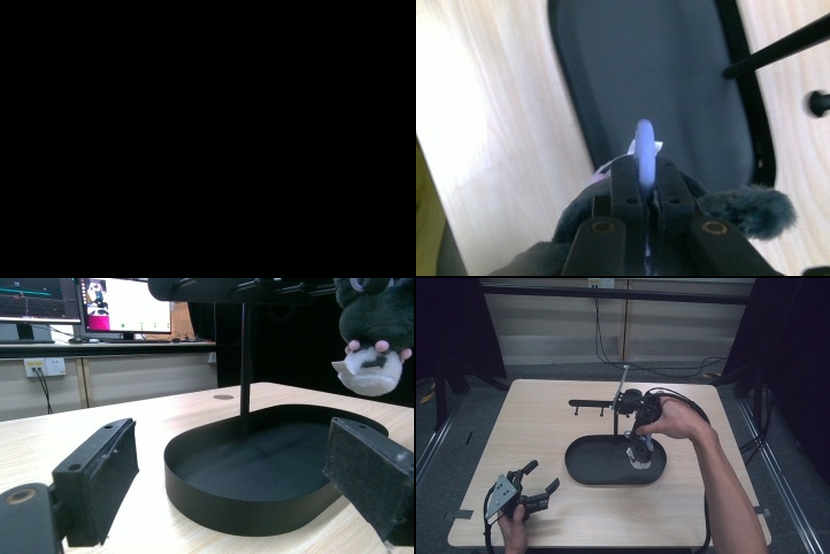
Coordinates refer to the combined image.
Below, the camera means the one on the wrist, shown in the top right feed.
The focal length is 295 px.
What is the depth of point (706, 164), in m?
0.282
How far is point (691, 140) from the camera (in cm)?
28.0
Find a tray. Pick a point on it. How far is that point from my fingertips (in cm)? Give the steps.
Where the fingertips would meet: pixel (637, 179), depth ≈ 11.2 cm
Tray: pixel (667, 81), depth ≈ 27.3 cm
Ahead = object depth − fingertip depth = 27.3 − 11.2 = 16.1 cm
Right of the fingertips ≈ 4.0 cm
Down from the fingertips ≈ -8.1 cm
Total distance = √(ahead² + right² + down²) = √(16.1² + 4.0² + (-8.1)²) = 18.5 cm
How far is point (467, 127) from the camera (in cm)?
28.4
